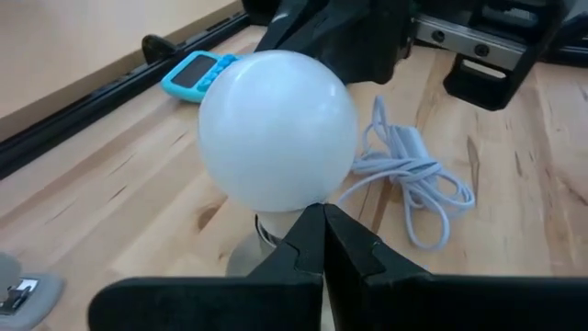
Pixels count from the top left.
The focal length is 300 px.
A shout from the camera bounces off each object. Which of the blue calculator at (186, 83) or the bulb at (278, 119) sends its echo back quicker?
The bulb
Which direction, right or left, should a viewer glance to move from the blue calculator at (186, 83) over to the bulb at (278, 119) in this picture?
Right
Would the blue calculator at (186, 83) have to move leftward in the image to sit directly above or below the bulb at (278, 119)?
No
